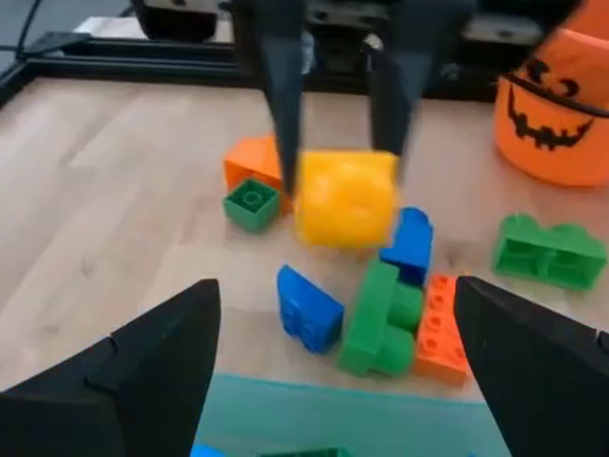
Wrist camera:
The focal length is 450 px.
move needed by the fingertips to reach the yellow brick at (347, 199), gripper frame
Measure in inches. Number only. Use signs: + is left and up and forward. -0.2, +0.6, +1.2
